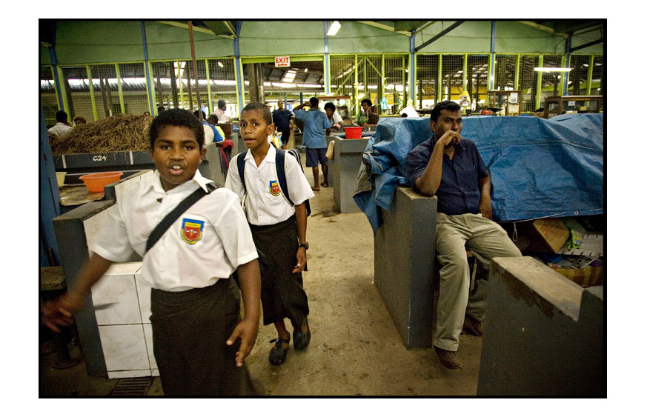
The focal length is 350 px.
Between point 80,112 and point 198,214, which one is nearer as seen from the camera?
point 198,214

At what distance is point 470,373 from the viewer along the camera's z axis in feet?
6.88

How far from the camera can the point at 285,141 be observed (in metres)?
9.29

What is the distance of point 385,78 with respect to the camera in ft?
40.4

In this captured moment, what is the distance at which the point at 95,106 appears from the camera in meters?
11.8

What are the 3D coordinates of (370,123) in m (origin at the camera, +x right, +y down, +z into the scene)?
(1.00, -1.79, 7.38)

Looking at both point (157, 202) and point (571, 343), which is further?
point (157, 202)

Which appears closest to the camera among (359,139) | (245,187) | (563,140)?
(245,187)

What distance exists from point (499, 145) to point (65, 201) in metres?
3.27

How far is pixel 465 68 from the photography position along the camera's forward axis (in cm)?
1220

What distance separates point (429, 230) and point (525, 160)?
1117 mm

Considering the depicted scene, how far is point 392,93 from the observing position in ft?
40.6

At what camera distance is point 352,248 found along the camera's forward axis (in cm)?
412

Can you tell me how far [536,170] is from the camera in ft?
8.56

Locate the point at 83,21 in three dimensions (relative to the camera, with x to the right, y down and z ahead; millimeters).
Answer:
(-935, -730, 1369)

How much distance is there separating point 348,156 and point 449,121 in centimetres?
266

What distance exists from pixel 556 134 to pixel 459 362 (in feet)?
5.98

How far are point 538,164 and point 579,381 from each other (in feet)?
6.68

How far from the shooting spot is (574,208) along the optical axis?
254cm

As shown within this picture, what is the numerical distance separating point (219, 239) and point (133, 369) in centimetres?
142

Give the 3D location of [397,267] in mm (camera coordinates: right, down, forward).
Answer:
(520, 411, 2469)

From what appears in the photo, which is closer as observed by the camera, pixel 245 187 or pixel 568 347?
pixel 568 347

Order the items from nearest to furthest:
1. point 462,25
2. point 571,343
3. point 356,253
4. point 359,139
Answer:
point 571,343 → point 356,253 → point 359,139 → point 462,25
